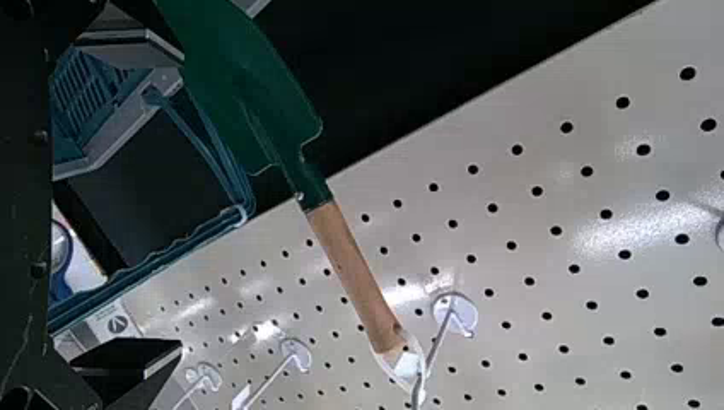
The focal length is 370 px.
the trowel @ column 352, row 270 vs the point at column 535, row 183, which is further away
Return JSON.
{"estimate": "point at column 535, row 183"}
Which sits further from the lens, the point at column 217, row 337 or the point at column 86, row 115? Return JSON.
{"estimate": "point at column 217, row 337"}
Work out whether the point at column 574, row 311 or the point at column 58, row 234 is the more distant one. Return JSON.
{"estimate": "point at column 58, row 234"}
